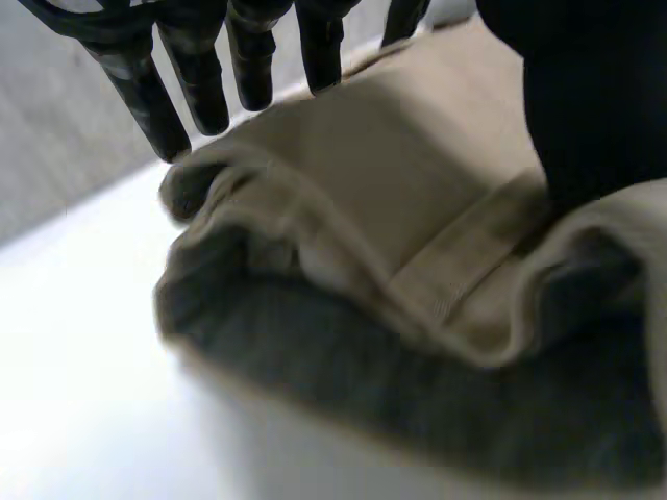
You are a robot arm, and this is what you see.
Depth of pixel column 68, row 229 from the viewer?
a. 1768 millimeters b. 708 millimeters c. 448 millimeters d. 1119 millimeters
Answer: c
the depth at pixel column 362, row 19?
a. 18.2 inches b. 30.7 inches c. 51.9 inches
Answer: b
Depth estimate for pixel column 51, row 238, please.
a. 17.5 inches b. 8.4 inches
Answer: a
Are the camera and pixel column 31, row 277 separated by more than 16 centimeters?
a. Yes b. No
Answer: a
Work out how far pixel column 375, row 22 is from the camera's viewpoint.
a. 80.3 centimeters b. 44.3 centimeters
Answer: a
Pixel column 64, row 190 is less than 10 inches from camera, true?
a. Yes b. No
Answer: b
